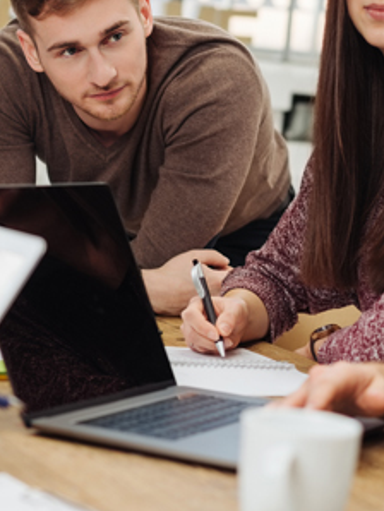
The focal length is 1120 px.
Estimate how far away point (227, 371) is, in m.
1.43
